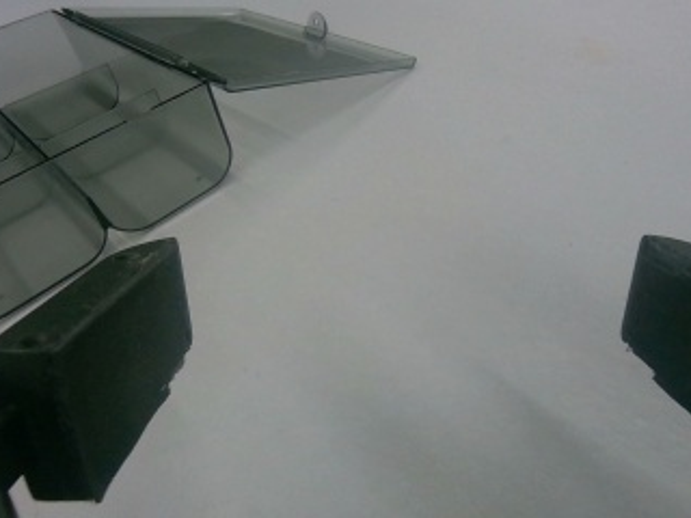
Question: The surface at x=454, y=411 or the surface at x=305, y=93, which one's closer? Tell me briefly.
Answer: That's the surface at x=454, y=411.

Question: What distance is there between the surface at x=581, y=169 and the surface at x=454, y=411? Tell me briefly.
Answer: About 4.7 inches apart.

Question: In this picture, how far from the camera is the surface at x=201, y=396? Tell me briefly.
Answer: The surface at x=201, y=396 sits about 5.5 inches away.

Question: Let me know the depth of the surface at x=346, y=236. Tell me briefly.
Answer: 7.0 inches from the camera.

Question: Estimate how far from the lens the surface at x=631, y=219 is. Tell me briefly.
Answer: Roughly 6.4 inches.

